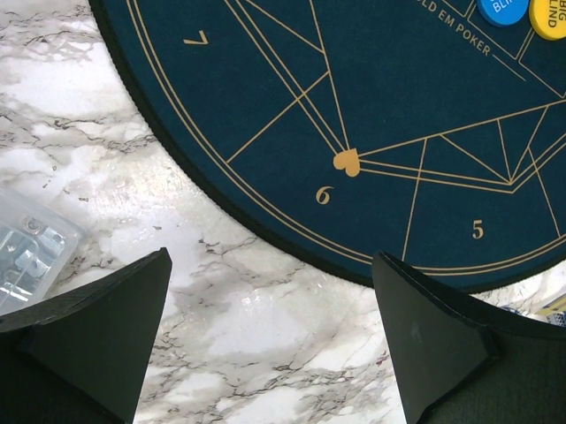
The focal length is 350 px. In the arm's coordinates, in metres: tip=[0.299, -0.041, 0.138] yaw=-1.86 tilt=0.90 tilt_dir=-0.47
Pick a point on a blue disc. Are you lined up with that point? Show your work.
Blue disc: at (500, 13)
Where the gripper would land if it went straight down: (244, 241)
Error right in the image ≈ 0.221 m
Error up in the image ≈ 0.195 m
Image right, in the arm's axes = (cos(yaw), sin(yaw)) = (cos(-1.86), sin(-1.86)) = (-0.285, -0.958)
Image up, in the arm's axes = (-sin(yaw), cos(yaw)) = (0.958, -0.285)
Move = error right × image right + error up × image up = 0.221 × (-0.285, -0.958) + 0.195 × (0.958, -0.285) = (0.124, -0.267) m
Target = tip + move = (0.299, -0.041) + (0.124, -0.267) = (0.423, -0.308) m
Distance to move = √(0.124² + (-0.267)²) = 0.294 m
Lined up (within 0.02 m)? 0.294 ≥ 0.02, so no
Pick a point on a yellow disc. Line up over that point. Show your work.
Yellow disc: at (546, 13)
Where the gripper would land if it went straight down: (244, 241)
Error right in the image ≈ 0.270 m
Error up in the image ≈ 0.200 m
Image right, in the arm's axes = (cos(yaw), sin(yaw)) = (cos(-1.86), sin(-1.86)) = (-0.285, -0.958)
Image up, in the arm's axes = (-sin(yaw), cos(yaw)) = (0.958, -0.285)
Move = error right × image right + error up × image up = 0.270 × (-0.285, -0.958) + 0.200 × (0.958, -0.285) = (0.115, -0.316) m
Target = tip + move = (0.299, -0.041) + (0.115, -0.316) = (0.414, -0.357) m
Distance to move = √(0.115² + (-0.316)²) = 0.336 m
Already lined up (within 0.02 m)? 0.336 ≥ 0.02, so no
